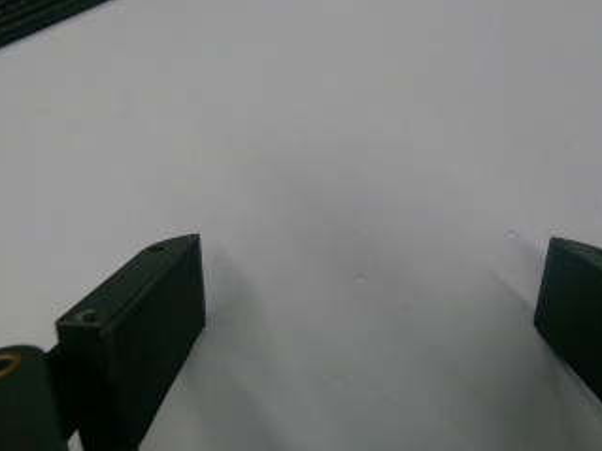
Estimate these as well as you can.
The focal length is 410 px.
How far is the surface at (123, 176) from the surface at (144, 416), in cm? 8
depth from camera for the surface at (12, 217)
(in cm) 12
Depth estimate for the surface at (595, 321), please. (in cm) 7
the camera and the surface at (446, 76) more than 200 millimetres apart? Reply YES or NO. NO
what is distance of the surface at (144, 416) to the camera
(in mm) 68
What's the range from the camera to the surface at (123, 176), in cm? 13
